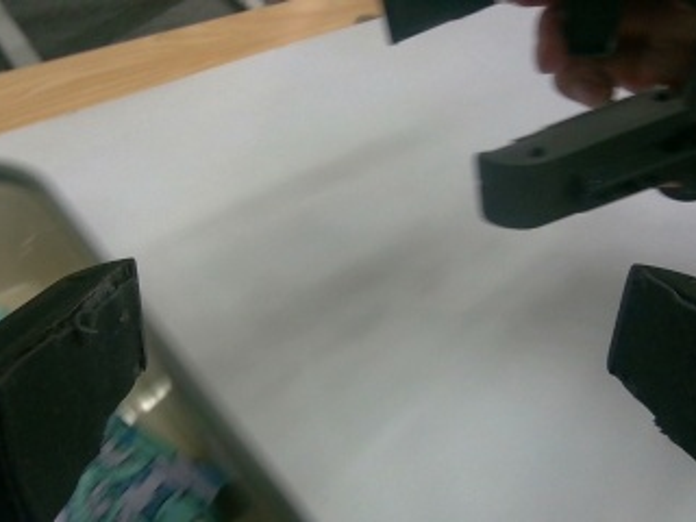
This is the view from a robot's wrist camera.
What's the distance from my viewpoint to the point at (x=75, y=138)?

0.337m

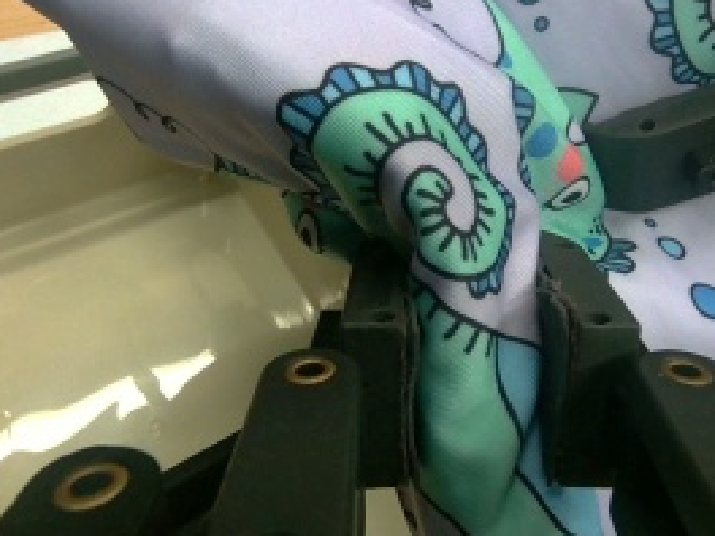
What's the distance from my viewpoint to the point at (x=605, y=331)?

0.071m

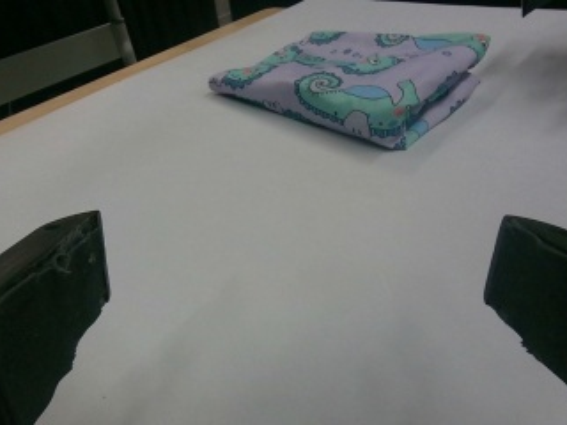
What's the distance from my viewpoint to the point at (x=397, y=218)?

0.234m

